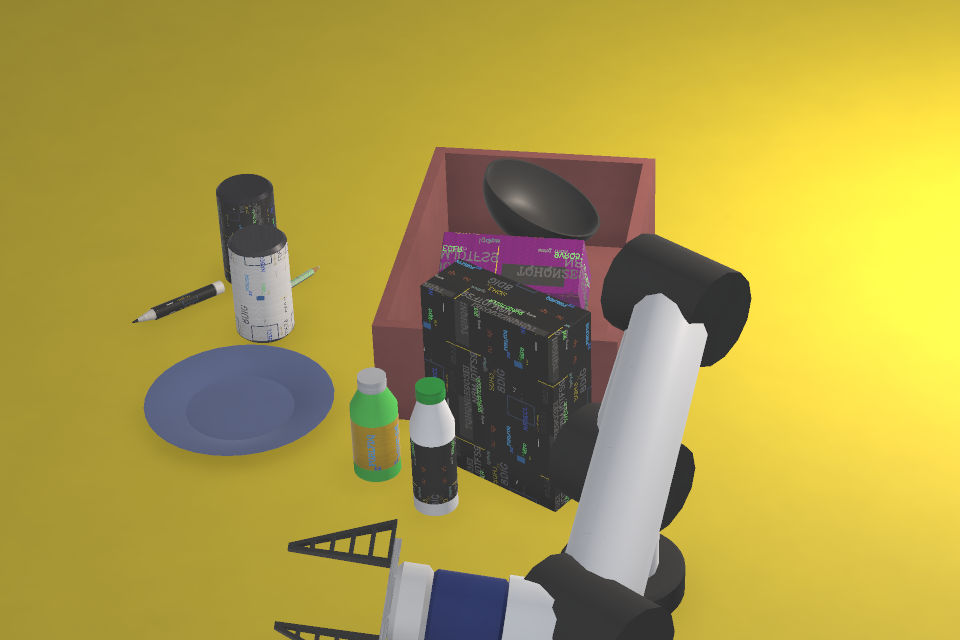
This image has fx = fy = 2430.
the box at <506, 373> range from camera:
2.42 m
depth at the bowl at <537, 202>:
2.80 m
measured depth of the can at <261, 283>:
2.70 m
measured depth of the plate at <239, 400>:
2.65 m
lens-to-pixel <931, 362> distance:
2.67 m
closer to viewer pixel <697, 27> vs pixel <771, 312>:
pixel <771, 312>
